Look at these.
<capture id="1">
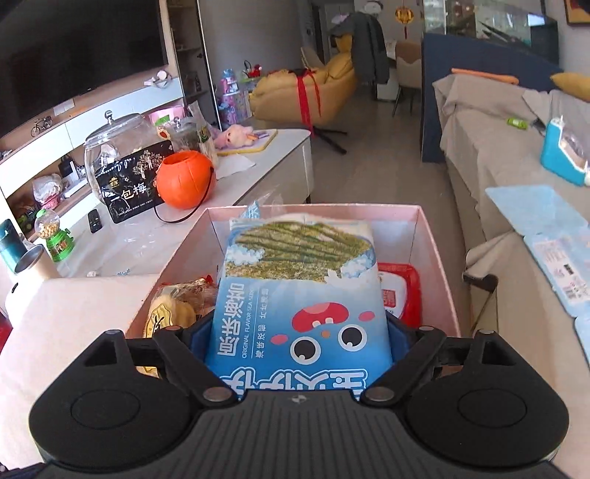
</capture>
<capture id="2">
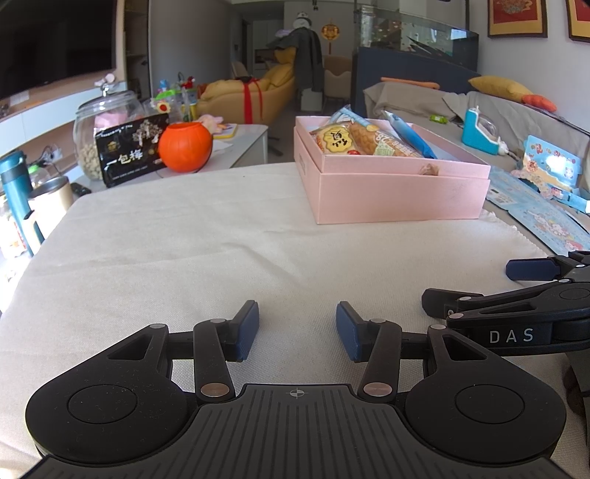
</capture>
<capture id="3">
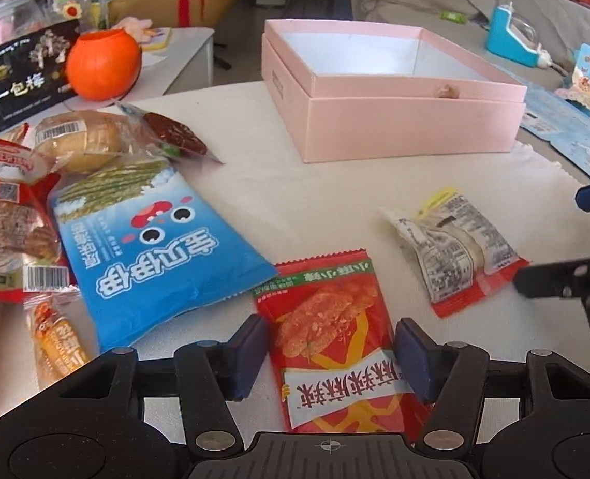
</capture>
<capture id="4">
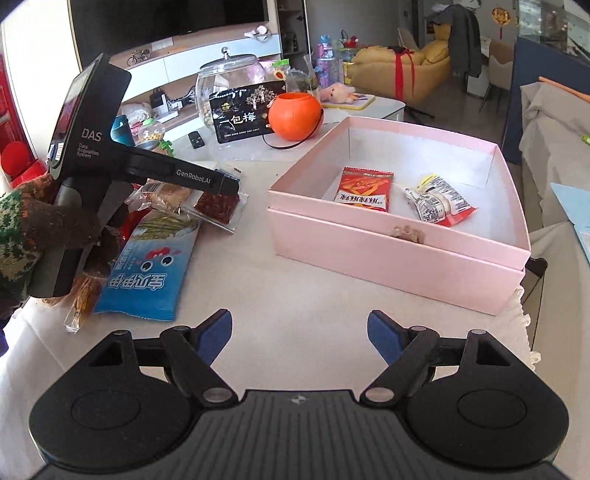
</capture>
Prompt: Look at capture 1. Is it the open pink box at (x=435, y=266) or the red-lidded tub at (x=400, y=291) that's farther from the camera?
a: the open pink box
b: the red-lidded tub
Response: b

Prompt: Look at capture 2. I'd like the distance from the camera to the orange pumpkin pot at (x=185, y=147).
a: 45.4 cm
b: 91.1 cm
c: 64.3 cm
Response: c

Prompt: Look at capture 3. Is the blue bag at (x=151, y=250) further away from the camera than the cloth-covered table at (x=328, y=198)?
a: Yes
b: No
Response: b

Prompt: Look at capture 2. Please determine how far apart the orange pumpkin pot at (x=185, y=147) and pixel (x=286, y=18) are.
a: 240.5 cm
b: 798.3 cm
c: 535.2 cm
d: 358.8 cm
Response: c

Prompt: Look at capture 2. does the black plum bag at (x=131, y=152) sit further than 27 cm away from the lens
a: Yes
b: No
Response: a

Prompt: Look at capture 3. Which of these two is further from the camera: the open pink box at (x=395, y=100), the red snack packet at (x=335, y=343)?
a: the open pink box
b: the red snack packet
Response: a

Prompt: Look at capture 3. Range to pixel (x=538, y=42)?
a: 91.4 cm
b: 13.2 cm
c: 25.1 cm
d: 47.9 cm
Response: a

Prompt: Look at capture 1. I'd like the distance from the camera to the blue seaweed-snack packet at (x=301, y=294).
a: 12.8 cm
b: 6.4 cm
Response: a

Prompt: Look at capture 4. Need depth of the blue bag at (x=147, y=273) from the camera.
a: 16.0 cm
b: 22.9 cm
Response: b

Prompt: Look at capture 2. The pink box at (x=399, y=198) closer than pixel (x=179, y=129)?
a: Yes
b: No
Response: a

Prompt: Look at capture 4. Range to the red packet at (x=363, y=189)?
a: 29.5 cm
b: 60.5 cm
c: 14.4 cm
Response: a

